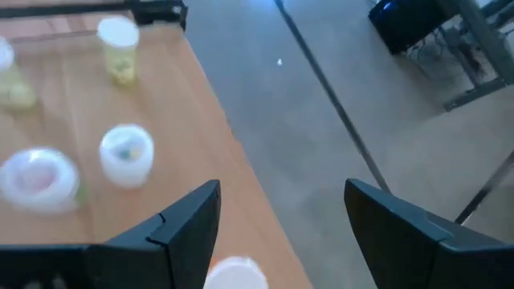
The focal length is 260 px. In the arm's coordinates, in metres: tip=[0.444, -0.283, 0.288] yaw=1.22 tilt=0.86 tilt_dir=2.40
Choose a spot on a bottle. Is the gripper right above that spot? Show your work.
Bottle: pixel (125, 149)
Going straight down, the gripper lands at: (205, 226)
Error right in the image ≈ -0.072 m
Error up in the image ≈ 0.042 m
Image right, in the arm's axes = (cos(yaw), sin(yaw)) = (cos(1.22), sin(1.22)) = (0.344, 0.939)
Image up, in the arm's axes = (-sin(yaw), cos(yaw)) = (-0.939, 0.344)
Move = error right * image right + error up * image up = -0.072 * (0.344, 0.939) + 0.042 * (-0.939, 0.344) = (-0.064, -0.053) m
New position = tip + move = (0.444, -0.283) + (-0.064, -0.053) = (0.380, -0.336) m
Distance to move = sqrt((-0.064)^2 + (-0.053)^2) = 0.083 m
Lined up (within 0.02 m)? 0.083 >= 0.02, so no
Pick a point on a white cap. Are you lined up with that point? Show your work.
White cap: pixel (116, 29)
Going straight down, the gripper lands at: (205, 226)
Error right in the image ≈ -0.094 m
Error up in the image ≈ 0.126 m
Image right, in the arm's axes = (cos(yaw), sin(yaw)) = (cos(1.22), sin(1.22)) = (0.344, 0.939)
Image up, in the arm's axes = (-sin(yaw), cos(yaw)) = (-0.939, 0.344)
Move = error right * image right + error up * image up = -0.094 * (0.344, 0.939) + 0.126 * (-0.939, 0.344) = (-0.151, -0.045) m
New position = tip + move = (0.444, -0.283) + (-0.151, -0.045) = (0.293, -0.328) m
Distance to move = sqrt((-0.151)^2 + (-0.045)^2) = 0.158 m
Lined up (within 0.02 m)? 0.158 >= 0.02, so no
